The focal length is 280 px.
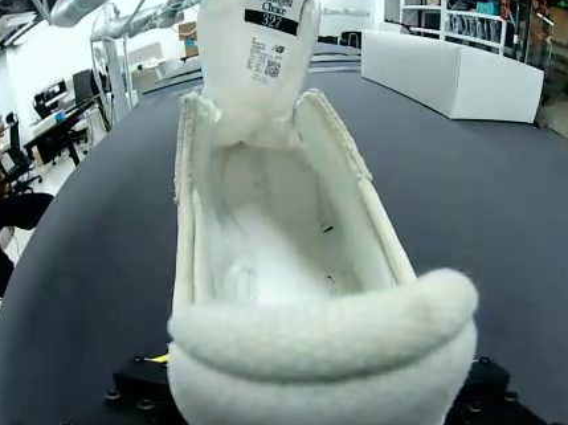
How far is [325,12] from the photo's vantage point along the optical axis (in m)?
3.16

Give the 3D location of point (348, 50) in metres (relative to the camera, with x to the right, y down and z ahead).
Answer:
(0.368, -1.010, 1.479)

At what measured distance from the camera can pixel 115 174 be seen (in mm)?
352

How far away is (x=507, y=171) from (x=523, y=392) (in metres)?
0.28

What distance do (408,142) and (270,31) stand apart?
26.3 cm

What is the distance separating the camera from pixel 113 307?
0.554 ft

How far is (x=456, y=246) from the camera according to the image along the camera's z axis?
0.596ft

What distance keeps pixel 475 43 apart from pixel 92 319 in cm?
405.7

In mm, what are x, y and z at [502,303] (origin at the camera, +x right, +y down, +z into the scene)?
(144, 57, 135)

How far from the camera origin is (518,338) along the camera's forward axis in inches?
4.46

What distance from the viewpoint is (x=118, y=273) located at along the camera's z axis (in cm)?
19.6

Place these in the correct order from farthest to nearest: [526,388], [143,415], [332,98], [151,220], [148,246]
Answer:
1. [332,98]
2. [151,220]
3. [148,246]
4. [526,388]
5. [143,415]

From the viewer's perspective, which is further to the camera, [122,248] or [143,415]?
[122,248]

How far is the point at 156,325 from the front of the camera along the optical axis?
6.14 inches

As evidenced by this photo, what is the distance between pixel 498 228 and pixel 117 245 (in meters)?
0.34

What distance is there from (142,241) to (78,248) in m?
0.09

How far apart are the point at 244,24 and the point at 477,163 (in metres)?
0.31

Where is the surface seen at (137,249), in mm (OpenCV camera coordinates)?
(-128, 29, 216)

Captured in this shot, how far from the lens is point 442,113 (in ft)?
1.40

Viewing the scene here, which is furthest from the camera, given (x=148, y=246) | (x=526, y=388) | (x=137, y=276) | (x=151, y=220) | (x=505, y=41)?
(x=505, y=41)

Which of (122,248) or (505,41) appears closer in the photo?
(122,248)

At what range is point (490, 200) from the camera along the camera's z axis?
0.22 metres

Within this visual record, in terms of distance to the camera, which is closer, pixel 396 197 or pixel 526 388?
pixel 526 388
